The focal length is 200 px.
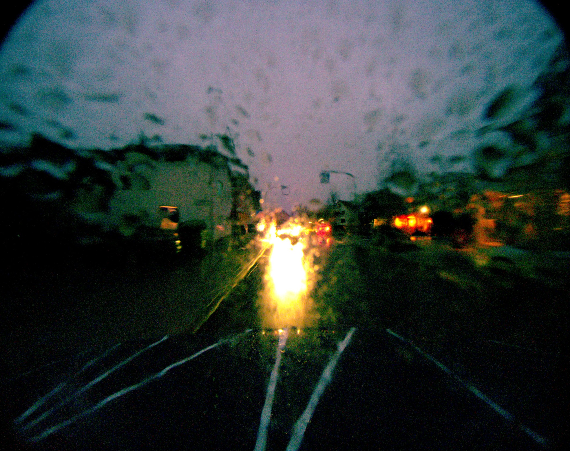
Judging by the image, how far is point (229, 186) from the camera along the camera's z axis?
72.4 ft

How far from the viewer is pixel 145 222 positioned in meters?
14.7

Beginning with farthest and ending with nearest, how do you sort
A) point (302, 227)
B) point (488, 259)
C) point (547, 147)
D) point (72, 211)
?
point (302, 227)
point (72, 211)
point (547, 147)
point (488, 259)

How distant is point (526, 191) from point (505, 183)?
57.2 inches

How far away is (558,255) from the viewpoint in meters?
4.21

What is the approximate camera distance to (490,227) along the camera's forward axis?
449 inches

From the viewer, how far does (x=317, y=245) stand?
594 inches

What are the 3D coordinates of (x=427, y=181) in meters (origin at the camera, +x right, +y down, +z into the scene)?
(26.56, -8.71, 37.58)

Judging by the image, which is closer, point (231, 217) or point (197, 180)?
point (197, 180)

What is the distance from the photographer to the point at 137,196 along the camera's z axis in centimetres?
1458

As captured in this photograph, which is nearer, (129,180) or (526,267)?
(526,267)

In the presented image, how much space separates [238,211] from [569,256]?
26499mm

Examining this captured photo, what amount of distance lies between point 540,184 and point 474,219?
2.90 metres

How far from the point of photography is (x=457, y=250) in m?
11.1

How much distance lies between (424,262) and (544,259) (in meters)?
4.02

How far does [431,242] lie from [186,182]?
61.3ft

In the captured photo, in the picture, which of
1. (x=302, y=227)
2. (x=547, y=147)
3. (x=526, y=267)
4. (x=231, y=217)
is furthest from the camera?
(x=302, y=227)

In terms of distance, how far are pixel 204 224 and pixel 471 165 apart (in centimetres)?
1704

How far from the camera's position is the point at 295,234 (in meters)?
18.9

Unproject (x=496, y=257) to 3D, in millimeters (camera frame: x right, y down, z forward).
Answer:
(5599, 804, 5328)

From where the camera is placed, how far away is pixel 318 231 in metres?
33.2

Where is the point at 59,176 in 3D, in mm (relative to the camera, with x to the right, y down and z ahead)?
(-16834, -3805, 14850)

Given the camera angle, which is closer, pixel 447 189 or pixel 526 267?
pixel 526 267
